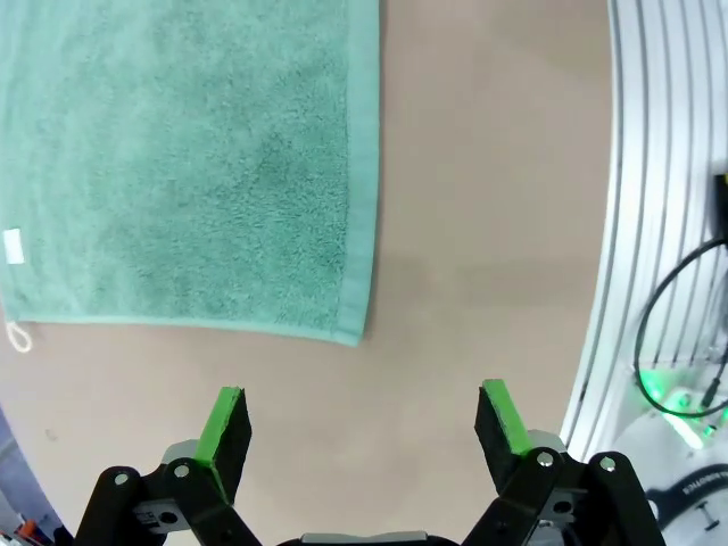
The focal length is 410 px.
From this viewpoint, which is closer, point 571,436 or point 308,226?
point 308,226

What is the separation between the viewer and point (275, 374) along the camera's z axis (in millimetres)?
274

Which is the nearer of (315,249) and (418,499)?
(315,249)

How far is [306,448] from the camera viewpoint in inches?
11.52

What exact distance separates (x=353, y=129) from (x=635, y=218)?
296 mm

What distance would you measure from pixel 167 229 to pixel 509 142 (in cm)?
21.6

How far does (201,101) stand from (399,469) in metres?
0.288

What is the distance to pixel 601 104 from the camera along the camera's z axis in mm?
192

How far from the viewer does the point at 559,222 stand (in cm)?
21.8

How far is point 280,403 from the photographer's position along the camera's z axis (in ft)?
0.924

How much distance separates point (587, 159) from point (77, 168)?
339 millimetres

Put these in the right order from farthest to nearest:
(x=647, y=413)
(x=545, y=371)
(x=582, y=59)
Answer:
(x=647, y=413), (x=545, y=371), (x=582, y=59)

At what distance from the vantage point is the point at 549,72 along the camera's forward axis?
192 millimetres

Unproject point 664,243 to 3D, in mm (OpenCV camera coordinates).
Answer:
(308, -37, 339)

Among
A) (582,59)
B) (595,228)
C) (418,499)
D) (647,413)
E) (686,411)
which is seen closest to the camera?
(582,59)

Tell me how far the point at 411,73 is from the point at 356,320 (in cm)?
14.8

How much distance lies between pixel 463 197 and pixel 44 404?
1.468ft

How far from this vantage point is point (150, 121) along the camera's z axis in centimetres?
22.8

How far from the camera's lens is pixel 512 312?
239 millimetres

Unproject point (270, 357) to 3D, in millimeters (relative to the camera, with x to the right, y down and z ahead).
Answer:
(-62, 52, 270)

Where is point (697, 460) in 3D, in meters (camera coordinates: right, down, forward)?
(0.347, 0.186, 0.292)

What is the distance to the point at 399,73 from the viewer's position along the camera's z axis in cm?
20.4

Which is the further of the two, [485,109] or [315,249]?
[315,249]
